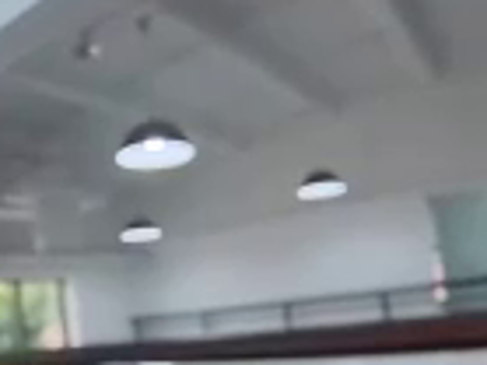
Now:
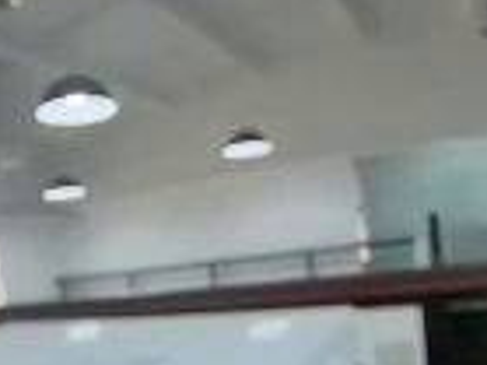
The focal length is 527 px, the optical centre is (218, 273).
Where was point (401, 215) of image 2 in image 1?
[477, 254]
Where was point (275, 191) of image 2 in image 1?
[349, 231]
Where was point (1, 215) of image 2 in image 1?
[80, 256]
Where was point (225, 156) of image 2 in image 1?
[300, 196]
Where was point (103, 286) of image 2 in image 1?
[177, 326]
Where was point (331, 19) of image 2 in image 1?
[402, 58]
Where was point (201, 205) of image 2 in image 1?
[276, 246]
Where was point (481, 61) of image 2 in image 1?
out of view
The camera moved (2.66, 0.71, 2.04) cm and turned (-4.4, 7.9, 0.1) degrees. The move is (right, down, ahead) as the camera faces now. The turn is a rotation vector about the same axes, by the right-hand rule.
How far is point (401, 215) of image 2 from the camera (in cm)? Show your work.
In image 1: (477, 254)
Lens distortion: too large to triangulate
Depth by eye ≈ 548.2 cm
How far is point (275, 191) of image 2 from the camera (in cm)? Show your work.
In image 1: (349, 231)
Lens distortion: small
With the camera's turn undone = (349, 231) rotated by (4.4, -7.9, -0.1) degrees = (275, 191)
Shift in x = 275 − 275 = 0 px, too small to triangulate
Depth by eye ≈ 573.3 cm
